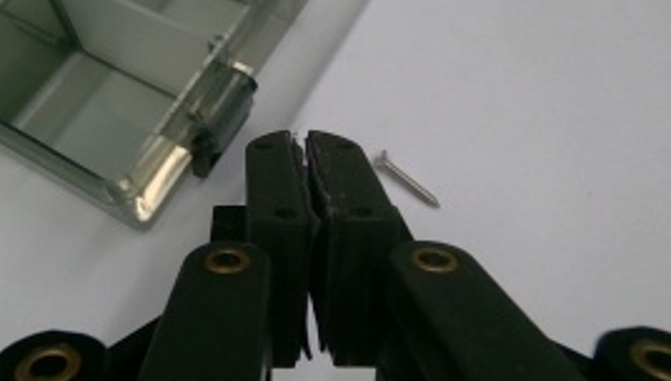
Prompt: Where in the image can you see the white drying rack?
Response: no white drying rack in this image

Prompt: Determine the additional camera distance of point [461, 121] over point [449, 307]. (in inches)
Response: 4.9 inches

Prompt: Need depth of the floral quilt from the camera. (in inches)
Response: not in this picture

